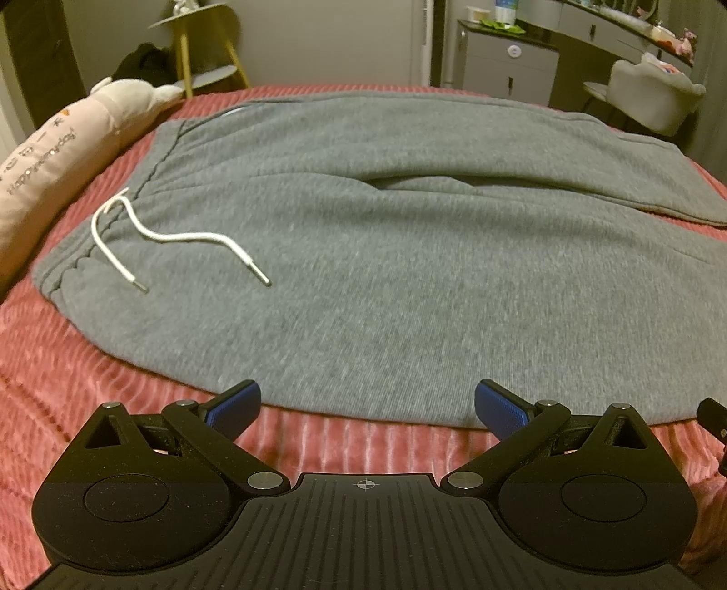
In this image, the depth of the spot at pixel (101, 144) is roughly 34.4 centimeters.
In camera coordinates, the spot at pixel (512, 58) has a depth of 108.9 centimeters.
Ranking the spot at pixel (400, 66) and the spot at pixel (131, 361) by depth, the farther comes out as the spot at pixel (400, 66).
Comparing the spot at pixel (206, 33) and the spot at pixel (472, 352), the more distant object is the spot at pixel (206, 33).
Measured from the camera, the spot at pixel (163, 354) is 19.8 centimeters away.
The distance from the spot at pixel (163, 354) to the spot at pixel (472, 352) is 20.8 centimeters.
